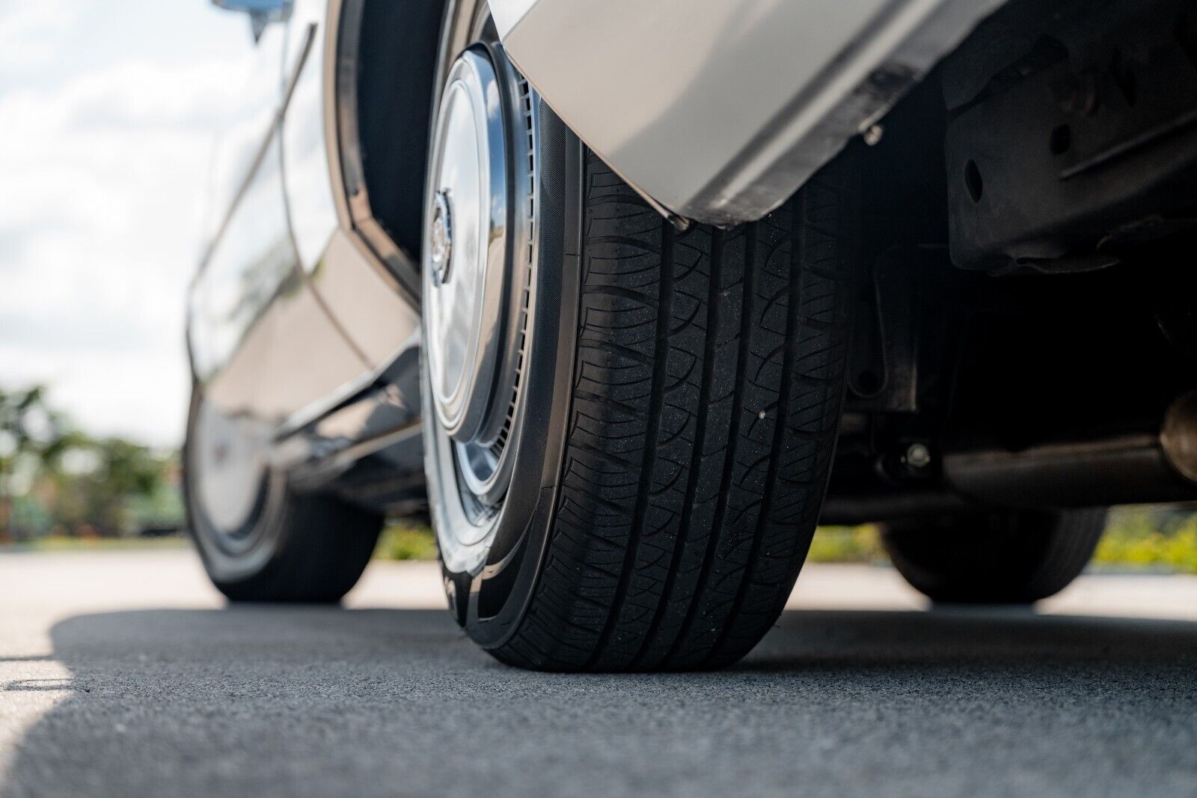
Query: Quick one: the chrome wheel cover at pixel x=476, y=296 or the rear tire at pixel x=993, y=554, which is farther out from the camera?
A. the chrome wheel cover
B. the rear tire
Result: B. the rear tire
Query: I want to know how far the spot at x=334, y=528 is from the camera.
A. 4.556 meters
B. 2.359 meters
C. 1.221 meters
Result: B. 2.359 meters
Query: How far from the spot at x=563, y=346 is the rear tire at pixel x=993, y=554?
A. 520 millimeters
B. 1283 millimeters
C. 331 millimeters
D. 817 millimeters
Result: B. 1283 millimeters
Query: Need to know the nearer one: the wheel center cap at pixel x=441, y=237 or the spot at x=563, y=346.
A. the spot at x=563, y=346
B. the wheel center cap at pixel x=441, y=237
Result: A. the spot at x=563, y=346
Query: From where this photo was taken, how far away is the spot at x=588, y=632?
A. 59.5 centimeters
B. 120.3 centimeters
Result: B. 120.3 centimeters
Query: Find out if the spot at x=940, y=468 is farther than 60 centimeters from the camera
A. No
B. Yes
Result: B. Yes
